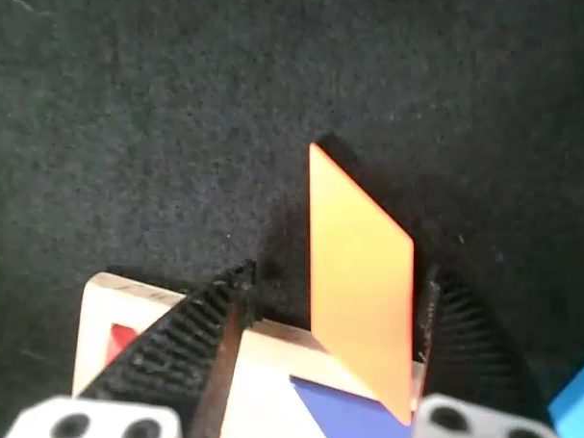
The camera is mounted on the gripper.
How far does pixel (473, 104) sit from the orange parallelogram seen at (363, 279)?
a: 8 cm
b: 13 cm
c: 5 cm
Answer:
c
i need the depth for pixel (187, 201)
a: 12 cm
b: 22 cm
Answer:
a
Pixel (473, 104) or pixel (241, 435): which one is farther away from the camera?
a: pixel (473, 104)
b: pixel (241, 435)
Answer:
b
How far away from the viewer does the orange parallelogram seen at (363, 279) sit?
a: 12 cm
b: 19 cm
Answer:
a
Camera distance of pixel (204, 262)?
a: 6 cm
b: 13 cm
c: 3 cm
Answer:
b
